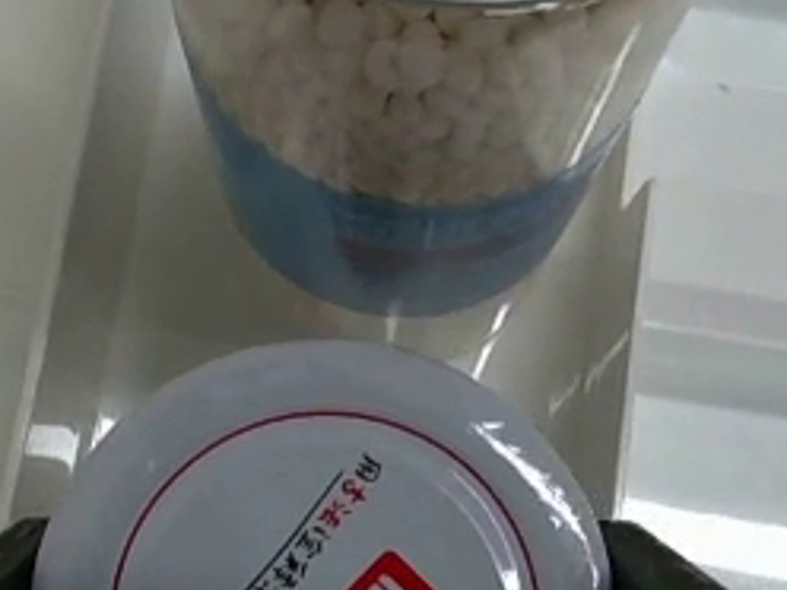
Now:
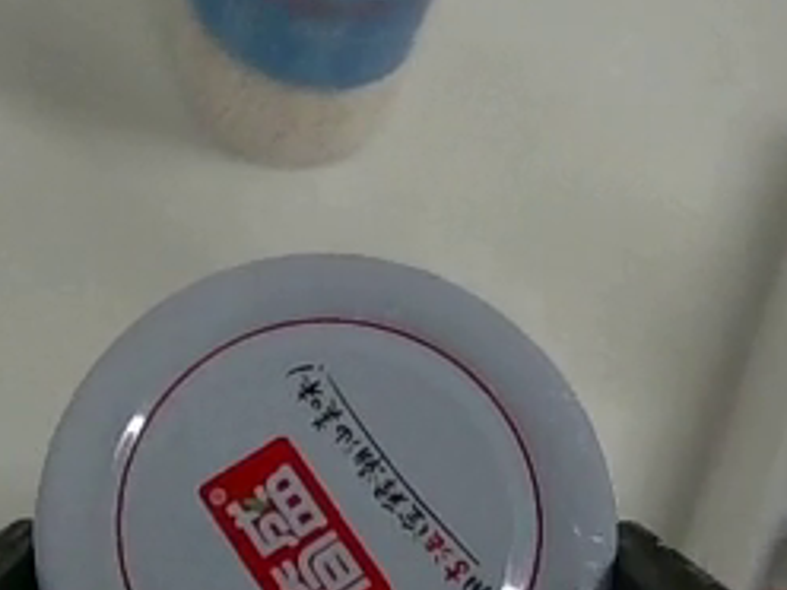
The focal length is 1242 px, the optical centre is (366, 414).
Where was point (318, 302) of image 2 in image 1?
moved
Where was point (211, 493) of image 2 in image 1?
moved
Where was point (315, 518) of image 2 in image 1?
moved
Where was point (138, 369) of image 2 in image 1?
moved
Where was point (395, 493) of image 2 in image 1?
moved
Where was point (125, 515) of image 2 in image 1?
moved
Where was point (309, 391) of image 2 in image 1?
moved
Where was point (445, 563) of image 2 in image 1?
moved
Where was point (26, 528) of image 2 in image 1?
on the gripper
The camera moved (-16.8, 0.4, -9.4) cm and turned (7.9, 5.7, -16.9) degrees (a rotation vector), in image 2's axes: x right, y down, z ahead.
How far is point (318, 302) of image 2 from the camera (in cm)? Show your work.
Same point in image 1: it moved, so can't triangulate
Depth by eye ≈ 13.4 cm
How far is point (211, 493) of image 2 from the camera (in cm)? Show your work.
Same point in image 1: it moved, so can't triangulate
Depth by eye ≈ 12.7 cm
